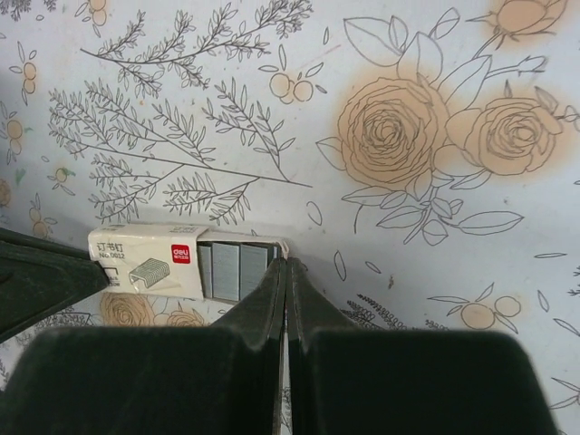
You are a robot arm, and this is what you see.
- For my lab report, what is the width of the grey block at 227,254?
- approximately 0.012 m
